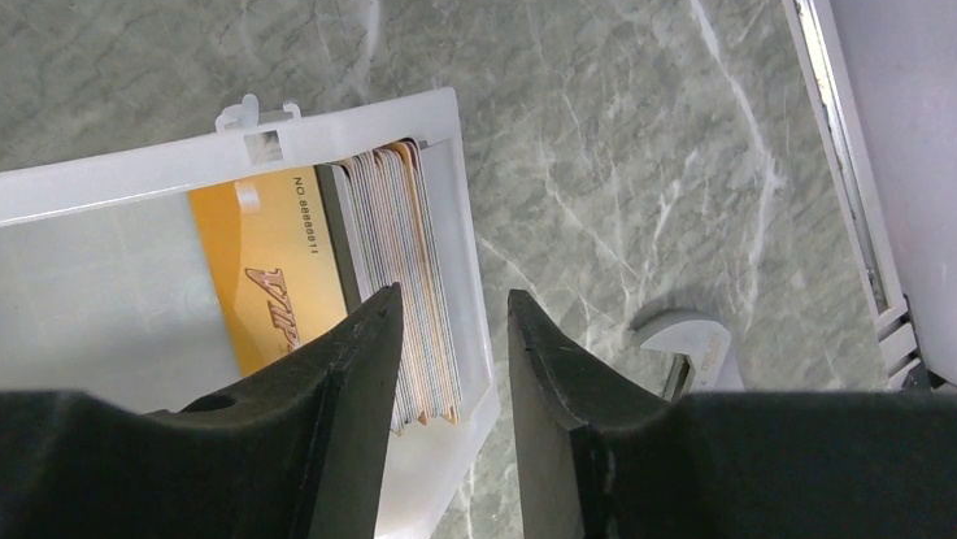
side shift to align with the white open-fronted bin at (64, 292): Left: 13.2 centimetres.
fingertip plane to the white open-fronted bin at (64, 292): 2.2 centimetres.
